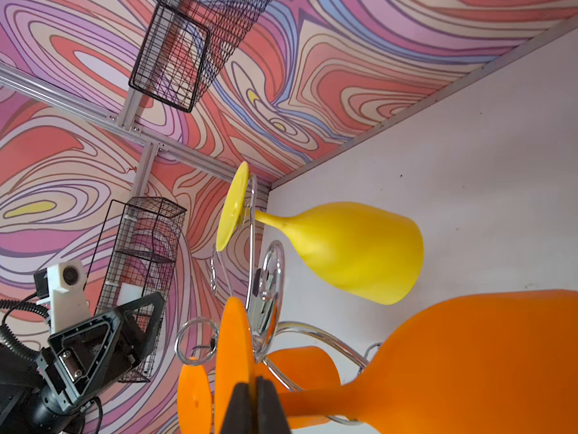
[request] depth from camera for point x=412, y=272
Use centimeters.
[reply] 29.2 cm
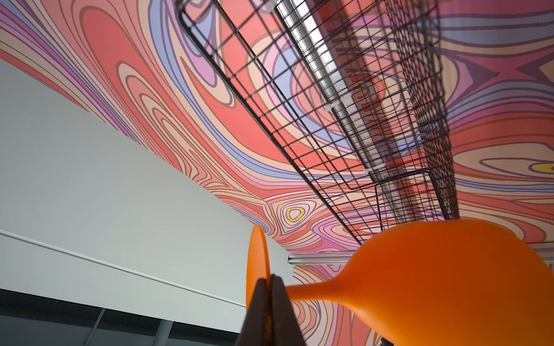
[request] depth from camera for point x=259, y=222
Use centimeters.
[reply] 75.8 cm
